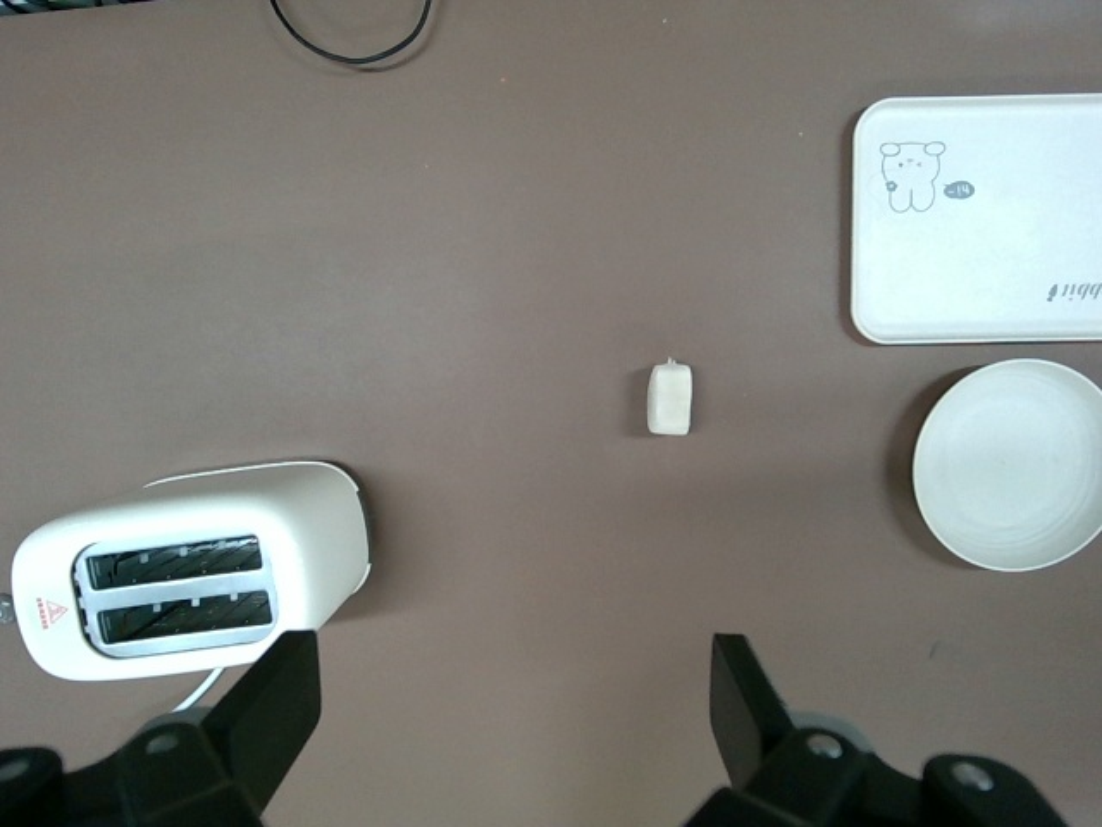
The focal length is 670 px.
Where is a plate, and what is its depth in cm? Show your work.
Position in the image: (1008, 452)
Endpoints: (1007, 362), (1007, 571)
Size in pixels = 571 - 362 = 209 px
Physical size ≈ 19.9 cm
Depth = focal length · physical size / size in pixels = 670 · 19.9 / 209 = 63.8 cm
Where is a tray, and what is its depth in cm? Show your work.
Position in the image: (977, 190)
Endpoints: (976, 97), (976, 340)
Size in pixels = 340 - 97 = 243 px
Physical size ≈ 22.1 cm
Depth = focal length · physical size / size in pixels = 670 · 22.1 / 243 = 60.9 cm
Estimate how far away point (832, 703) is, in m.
0.66
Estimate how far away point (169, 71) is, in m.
0.60
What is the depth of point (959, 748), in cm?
66.2
